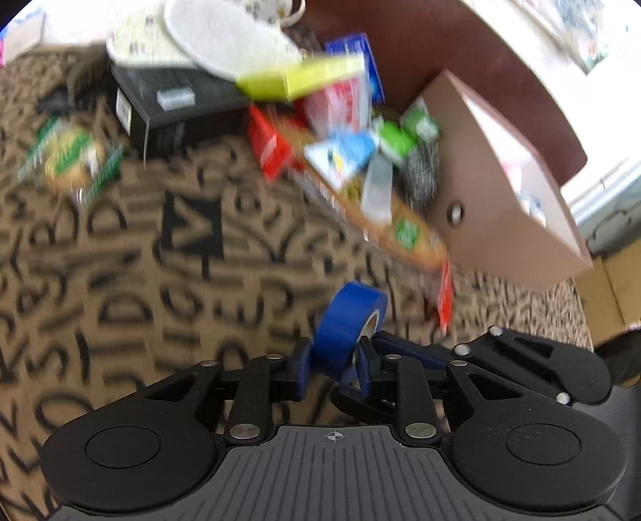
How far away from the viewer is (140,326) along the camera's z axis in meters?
0.14

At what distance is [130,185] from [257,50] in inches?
7.02

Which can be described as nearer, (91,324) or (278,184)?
(91,324)

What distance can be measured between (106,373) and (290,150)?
0.21 metres

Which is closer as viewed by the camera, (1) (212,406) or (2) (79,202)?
(1) (212,406)

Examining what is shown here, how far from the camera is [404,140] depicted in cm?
33.7

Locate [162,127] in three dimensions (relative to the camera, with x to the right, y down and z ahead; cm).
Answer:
(-12.3, -10.4, 17.2)

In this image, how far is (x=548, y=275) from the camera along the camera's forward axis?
38.2 cm

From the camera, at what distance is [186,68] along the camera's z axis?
0.20 m

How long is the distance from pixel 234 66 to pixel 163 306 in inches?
8.71

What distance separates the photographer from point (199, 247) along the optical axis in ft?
0.61

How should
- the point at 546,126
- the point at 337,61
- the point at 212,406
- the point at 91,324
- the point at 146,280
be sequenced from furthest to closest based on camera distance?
the point at 546,126 > the point at 337,61 > the point at 146,280 > the point at 91,324 > the point at 212,406

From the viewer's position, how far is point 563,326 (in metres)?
0.47

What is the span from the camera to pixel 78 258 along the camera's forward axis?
0.14m

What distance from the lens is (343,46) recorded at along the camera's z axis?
1.029ft

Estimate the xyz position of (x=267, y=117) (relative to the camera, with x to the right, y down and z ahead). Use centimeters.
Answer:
(-6.0, -14.0, 24.2)

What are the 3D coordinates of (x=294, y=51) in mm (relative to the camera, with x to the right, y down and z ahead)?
(-43, -245, 265)

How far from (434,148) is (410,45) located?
17.6 cm

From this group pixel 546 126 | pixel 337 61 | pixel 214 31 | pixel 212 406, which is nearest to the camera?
pixel 212 406

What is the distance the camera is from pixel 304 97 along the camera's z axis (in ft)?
0.90

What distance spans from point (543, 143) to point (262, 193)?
588 millimetres

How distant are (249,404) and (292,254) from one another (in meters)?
0.16

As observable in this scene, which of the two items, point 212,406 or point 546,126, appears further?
point 546,126
